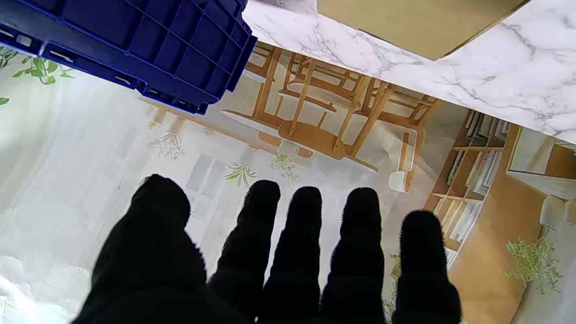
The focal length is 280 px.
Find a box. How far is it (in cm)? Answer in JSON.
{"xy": [113, 30], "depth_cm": 17.8}
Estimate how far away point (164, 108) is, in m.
0.74
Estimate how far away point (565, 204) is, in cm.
62.7
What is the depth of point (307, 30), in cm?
34.6
